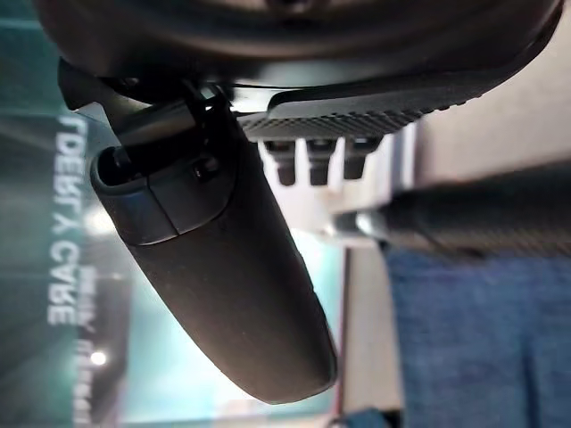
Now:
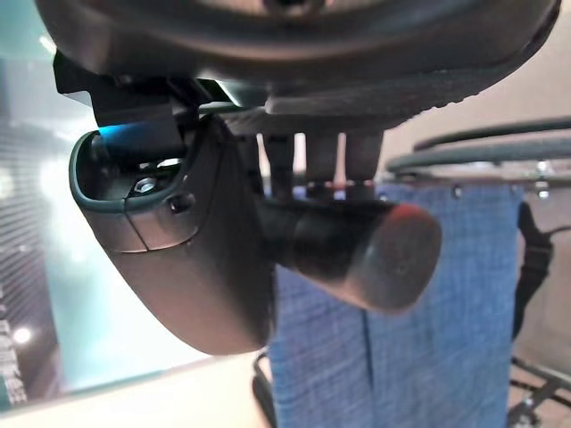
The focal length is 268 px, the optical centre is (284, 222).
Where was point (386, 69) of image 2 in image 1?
on the gripper
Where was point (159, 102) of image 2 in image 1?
on the gripper
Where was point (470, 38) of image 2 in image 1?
on the gripper
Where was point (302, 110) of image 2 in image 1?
on the gripper
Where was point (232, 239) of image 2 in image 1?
on the gripper
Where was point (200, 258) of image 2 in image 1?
on the gripper
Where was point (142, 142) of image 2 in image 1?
on the gripper
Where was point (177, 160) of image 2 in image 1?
moved
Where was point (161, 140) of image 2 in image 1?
on the gripper
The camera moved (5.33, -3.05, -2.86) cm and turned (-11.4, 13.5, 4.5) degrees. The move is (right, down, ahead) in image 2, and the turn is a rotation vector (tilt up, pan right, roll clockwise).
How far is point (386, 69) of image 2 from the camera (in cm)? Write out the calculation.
Same point in image 1: it moves with the camera, so can't triangulate
Depth: about 5.0 cm
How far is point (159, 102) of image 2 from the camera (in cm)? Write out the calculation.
Same point in image 1: it moves with the camera, so can't triangulate
Depth: about 5.4 cm
